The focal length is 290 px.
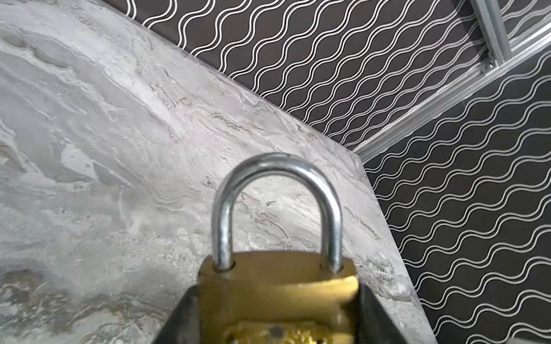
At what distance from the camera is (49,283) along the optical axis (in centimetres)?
20.3

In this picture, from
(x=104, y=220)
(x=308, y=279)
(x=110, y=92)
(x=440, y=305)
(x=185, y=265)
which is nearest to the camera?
(x=308, y=279)

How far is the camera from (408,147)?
0.773 m

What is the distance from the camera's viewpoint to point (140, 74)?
345 mm

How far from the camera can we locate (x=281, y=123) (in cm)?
55.5

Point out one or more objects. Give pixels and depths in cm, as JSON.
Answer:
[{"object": "table", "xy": [11, 122], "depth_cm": 22.5}]

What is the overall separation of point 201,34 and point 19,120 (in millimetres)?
300

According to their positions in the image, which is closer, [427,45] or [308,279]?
[308,279]

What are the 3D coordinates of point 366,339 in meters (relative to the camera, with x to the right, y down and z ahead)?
(0.026, 0.043, 0.085)

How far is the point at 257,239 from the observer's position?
36.4 centimetres

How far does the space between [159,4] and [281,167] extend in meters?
0.436

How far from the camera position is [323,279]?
0.273ft

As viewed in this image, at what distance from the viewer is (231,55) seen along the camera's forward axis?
502 millimetres

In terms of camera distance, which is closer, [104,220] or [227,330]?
[227,330]

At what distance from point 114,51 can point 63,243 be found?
0.711 ft

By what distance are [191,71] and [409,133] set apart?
0.610 meters

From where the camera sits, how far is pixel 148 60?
1.204 feet

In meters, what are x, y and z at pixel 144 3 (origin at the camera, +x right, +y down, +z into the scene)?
(-0.192, -0.231, 0.401)
